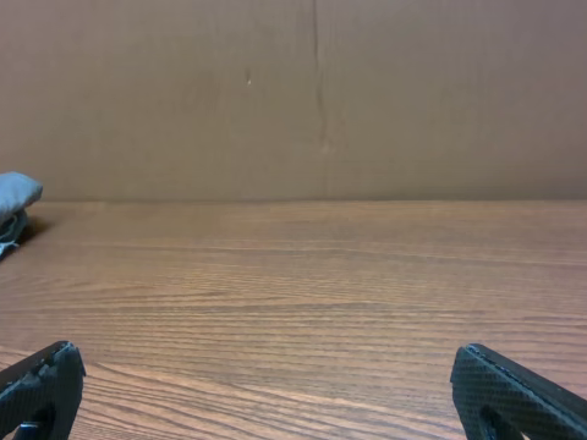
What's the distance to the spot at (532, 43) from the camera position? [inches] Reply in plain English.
The z-distance from the camera to the spot at (532, 43) is 19.1 in.
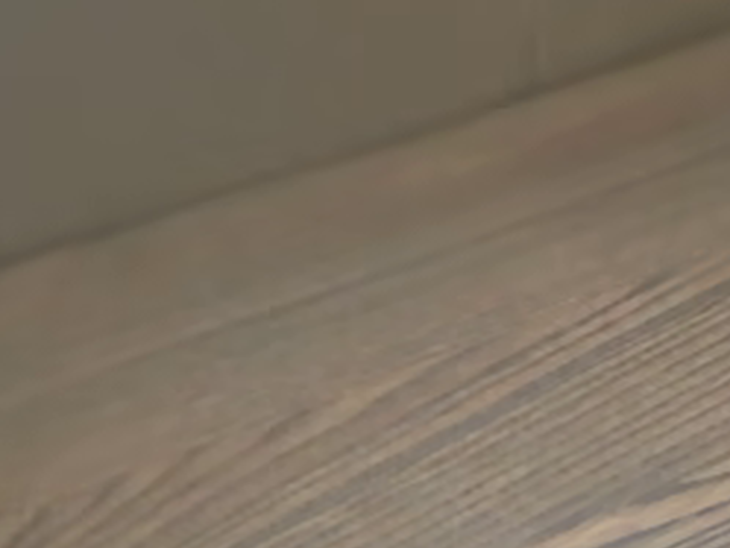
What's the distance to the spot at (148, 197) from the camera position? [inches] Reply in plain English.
The z-distance from the camera to the spot at (148, 197) is 24.3 in.
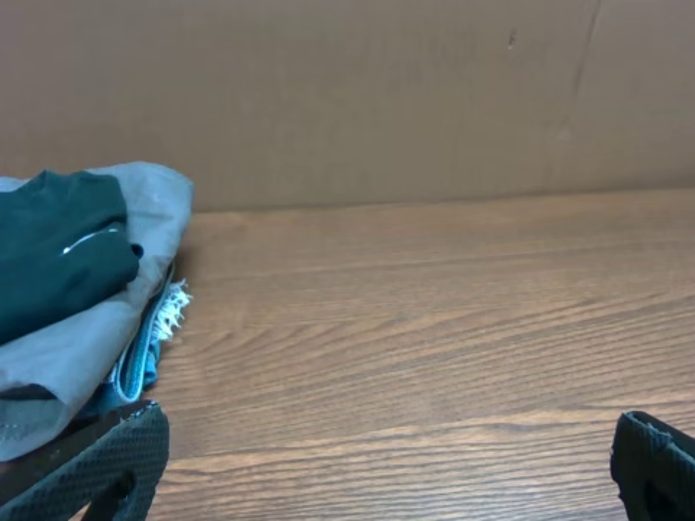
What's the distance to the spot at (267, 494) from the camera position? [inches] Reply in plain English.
The z-distance from the camera to the spot at (267, 494) is 10.6 in.
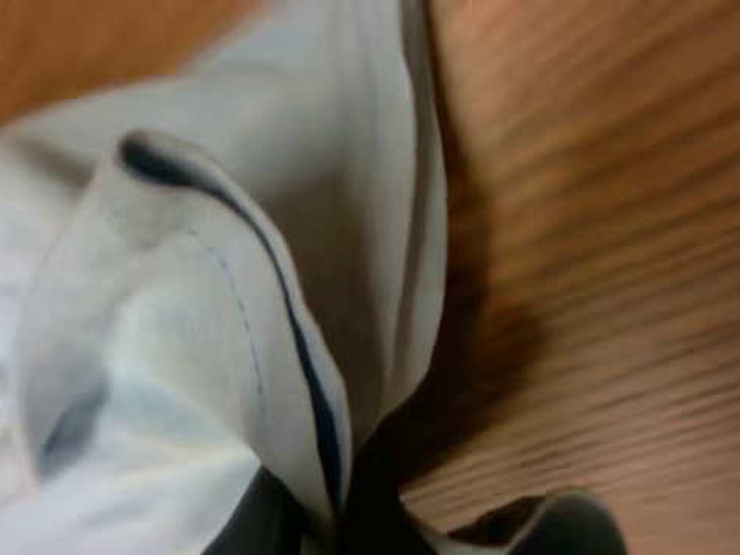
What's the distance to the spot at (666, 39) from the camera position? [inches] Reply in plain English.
The z-distance from the camera to the spot at (666, 39) is 4.8 in.
